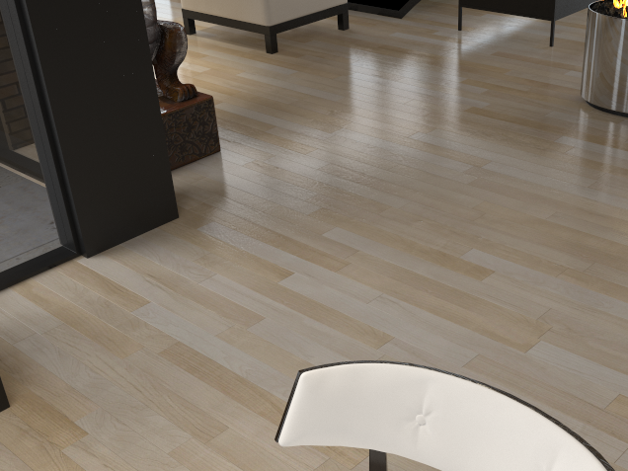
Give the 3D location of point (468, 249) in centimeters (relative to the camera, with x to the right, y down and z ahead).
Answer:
(64, 6, 360)

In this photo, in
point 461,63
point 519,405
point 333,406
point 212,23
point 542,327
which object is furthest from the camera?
point 212,23

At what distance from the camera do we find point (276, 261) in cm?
363

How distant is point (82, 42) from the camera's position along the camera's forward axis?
3487mm

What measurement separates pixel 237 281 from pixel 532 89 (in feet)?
8.78

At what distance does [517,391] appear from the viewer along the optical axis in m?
2.74

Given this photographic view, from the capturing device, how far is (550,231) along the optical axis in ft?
12.1

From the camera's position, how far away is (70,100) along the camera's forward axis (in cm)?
352

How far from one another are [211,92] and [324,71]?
0.78 m

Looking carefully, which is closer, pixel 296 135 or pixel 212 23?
pixel 296 135

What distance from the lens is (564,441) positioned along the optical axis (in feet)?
5.09

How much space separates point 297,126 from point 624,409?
286 centimetres

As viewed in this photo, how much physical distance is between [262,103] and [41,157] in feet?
6.67

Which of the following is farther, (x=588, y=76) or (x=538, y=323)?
(x=588, y=76)

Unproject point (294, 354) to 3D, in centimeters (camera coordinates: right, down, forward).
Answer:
(-7, 42, 302)

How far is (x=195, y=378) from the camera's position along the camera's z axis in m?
2.94

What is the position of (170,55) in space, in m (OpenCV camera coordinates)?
(-0.71, -0.89, 4.48)

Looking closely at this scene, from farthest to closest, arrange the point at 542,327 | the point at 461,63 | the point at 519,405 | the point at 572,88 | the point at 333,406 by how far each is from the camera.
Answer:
1. the point at 461,63
2. the point at 572,88
3. the point at 542,327
4. the point at 333,406
5. the point at 519,405

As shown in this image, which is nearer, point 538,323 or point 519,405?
point 519,405

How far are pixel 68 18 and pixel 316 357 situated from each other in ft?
5.27

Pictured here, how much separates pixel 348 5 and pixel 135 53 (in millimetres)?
3976

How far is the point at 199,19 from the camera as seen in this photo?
679cm

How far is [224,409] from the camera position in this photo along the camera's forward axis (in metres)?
2.78
